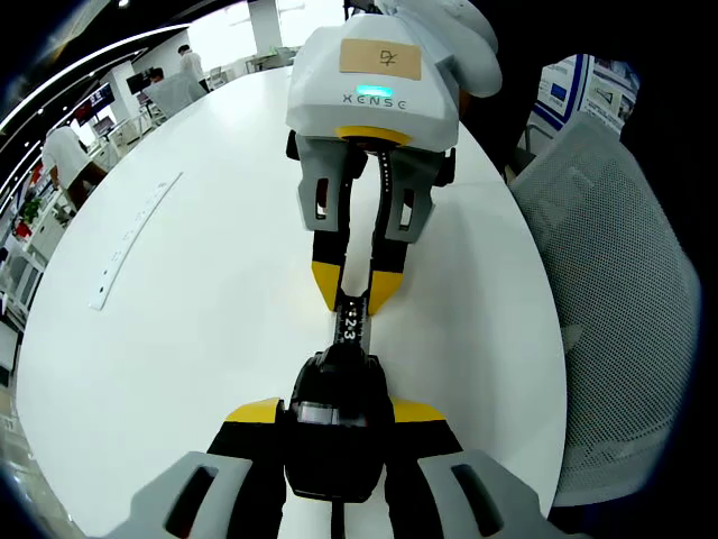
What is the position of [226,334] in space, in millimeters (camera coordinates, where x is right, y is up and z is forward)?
(-108, -47, 190)

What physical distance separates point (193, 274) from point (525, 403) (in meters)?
0.35

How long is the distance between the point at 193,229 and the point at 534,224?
0.46 m

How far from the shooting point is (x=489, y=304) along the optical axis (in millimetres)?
185

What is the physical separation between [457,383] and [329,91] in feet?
0.64

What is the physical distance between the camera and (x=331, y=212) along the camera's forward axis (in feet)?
0.51

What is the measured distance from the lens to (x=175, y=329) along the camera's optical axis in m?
0.20

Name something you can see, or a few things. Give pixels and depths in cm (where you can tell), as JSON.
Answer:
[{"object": "grey mesh chair", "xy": [629, 292]}, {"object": "black tape measure case", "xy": [338, 417], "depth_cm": 8.0}]

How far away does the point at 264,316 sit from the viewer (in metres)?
0.20

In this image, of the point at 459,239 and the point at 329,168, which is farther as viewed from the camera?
the point at 459,239

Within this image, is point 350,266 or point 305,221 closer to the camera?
point 305,221

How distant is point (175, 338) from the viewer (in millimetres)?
190

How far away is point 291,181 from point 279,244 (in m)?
0.11

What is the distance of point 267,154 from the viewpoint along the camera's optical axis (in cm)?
33.8

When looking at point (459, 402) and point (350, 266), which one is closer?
point (459, 402)

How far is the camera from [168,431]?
0.467 feet

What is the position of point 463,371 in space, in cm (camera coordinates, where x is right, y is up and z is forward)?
(9.2, -7.0, 16.1)

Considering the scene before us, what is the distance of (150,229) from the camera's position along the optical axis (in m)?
0.28
